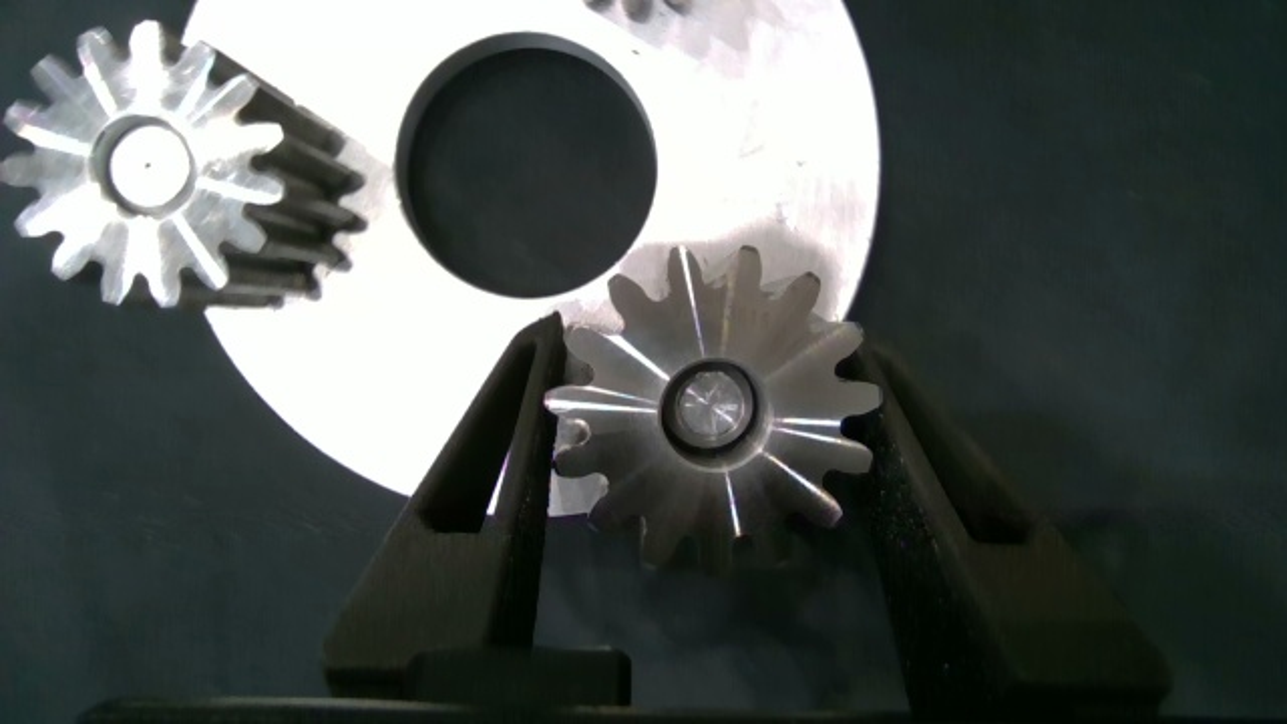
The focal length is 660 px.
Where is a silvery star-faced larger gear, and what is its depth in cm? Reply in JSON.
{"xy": [708, 413], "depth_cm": 9.8}
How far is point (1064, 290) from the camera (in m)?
0.14
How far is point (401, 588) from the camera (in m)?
0.07
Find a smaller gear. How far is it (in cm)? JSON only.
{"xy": [186, 171], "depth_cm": 9.7}
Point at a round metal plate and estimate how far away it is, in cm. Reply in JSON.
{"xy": [369, 360], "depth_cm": 12.8}
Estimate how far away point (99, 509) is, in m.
0.14
